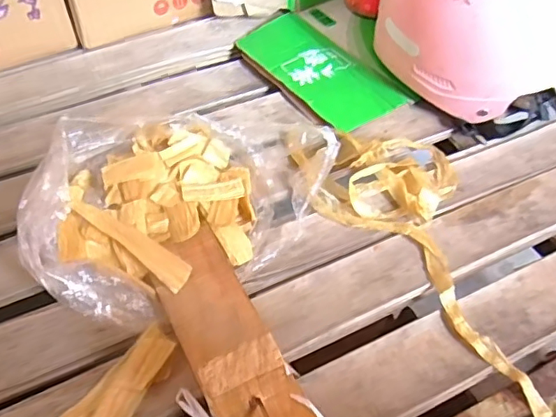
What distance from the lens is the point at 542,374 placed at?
0.408 meters

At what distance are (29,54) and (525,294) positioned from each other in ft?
1.861

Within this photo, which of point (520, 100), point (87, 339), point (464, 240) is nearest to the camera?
point (87, 339)

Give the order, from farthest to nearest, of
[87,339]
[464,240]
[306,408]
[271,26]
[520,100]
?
1. [271,26]
2. [520,100]
3. [464,240]
4. [87,339]
5. [306,408]

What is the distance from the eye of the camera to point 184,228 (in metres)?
0.444

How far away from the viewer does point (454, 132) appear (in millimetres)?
570

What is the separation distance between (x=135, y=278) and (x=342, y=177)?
213 millimetres

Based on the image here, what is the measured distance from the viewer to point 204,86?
0.608m

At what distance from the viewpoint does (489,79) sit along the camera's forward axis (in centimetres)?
53.1

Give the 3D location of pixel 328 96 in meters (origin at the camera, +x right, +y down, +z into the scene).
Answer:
(0.054, -0.120, 0.581)

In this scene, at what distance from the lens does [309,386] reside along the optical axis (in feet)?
1.300

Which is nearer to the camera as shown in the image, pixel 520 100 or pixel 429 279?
pixel 429 279

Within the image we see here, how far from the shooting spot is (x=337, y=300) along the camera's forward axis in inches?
17.30

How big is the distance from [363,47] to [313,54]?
6.5 centimetres

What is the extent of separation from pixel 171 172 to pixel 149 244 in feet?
0.244

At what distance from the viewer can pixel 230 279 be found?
0.421 meters

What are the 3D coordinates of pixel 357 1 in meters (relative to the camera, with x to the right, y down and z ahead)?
(0.099, -0.257, 0.672)

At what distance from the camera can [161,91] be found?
1.976 ft

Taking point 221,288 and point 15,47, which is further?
point 15,47

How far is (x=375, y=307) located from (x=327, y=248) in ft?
0.220

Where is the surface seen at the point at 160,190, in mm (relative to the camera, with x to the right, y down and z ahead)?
(-99, -16, 462)

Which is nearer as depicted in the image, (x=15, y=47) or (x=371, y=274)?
(x=371, y=274)

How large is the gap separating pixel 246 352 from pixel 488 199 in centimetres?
32.2
